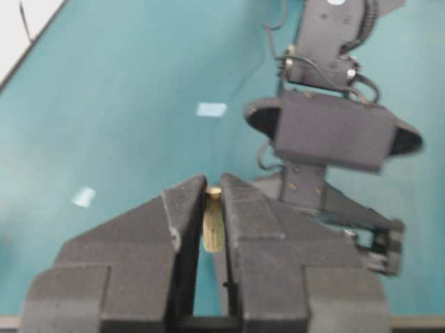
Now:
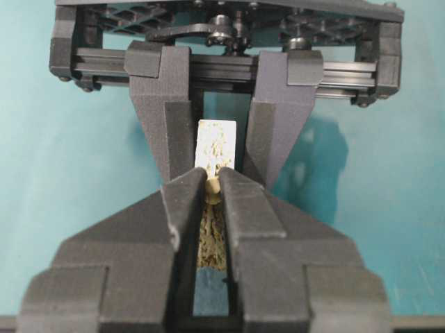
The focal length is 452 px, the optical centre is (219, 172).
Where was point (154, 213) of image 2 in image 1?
on the gripper
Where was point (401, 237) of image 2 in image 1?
out of view
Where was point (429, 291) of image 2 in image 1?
out of view
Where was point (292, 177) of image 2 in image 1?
hidden
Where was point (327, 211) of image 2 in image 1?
out of view
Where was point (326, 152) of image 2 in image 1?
hidden
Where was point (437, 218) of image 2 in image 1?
out of view
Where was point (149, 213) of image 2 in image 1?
on the gripper
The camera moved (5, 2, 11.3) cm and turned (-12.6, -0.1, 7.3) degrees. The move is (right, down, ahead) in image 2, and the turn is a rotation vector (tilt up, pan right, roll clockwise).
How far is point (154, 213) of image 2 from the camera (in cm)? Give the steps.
Same point in image 1: it moves with the camera, so can't triangulate
Depth by eye ~ 10.3 cm
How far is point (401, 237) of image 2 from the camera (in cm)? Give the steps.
Same point in image 1: out of view, so can't triangulate
Depth by eye ~ 22.2 cm
